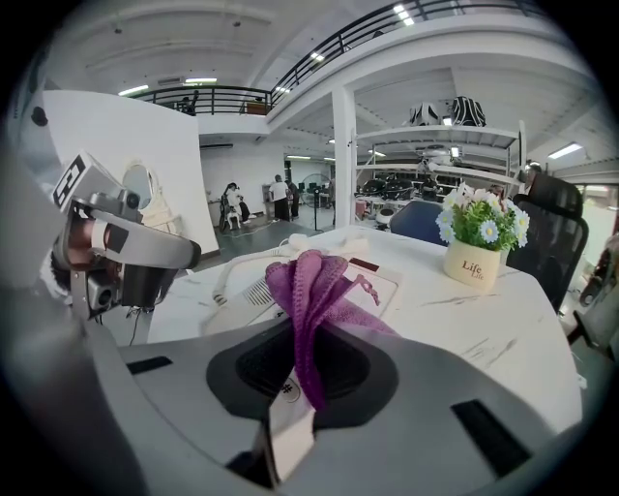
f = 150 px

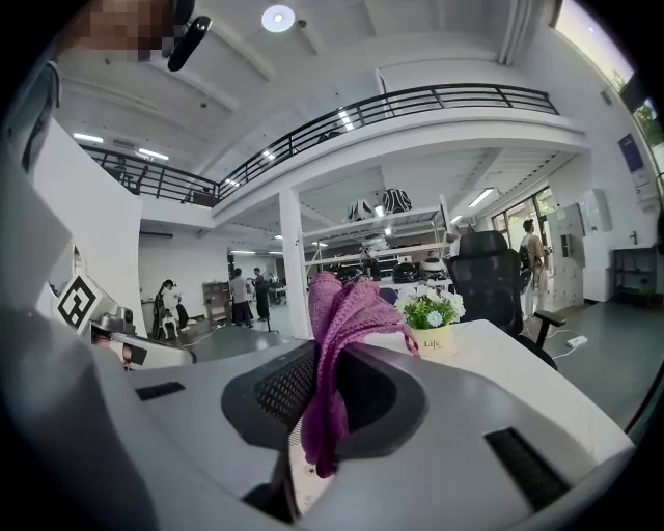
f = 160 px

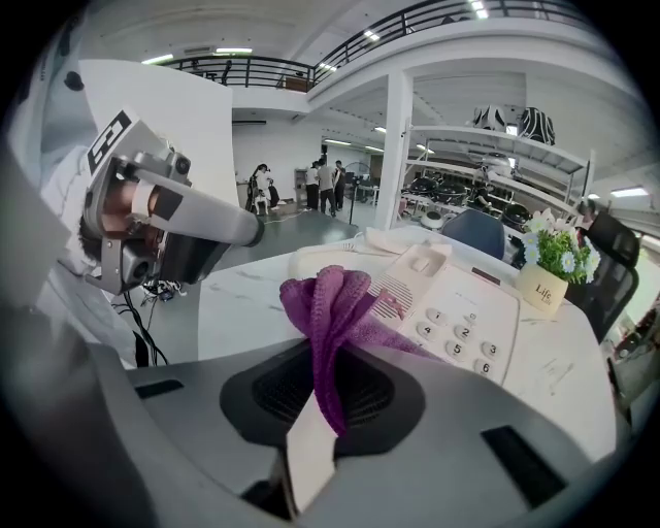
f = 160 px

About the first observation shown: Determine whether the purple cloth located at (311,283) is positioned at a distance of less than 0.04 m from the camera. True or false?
false

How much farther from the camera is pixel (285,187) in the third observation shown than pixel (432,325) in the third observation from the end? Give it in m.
4.085 m

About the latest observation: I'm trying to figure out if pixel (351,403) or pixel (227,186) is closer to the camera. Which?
pixel (351,403)

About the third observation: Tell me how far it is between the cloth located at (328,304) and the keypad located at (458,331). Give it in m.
0.117 m

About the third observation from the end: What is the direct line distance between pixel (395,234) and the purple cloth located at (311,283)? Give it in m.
0.507 m

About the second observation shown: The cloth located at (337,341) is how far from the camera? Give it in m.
0.093 m

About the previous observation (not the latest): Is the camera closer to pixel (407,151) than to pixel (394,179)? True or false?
true

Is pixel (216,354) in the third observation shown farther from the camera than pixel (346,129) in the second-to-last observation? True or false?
false

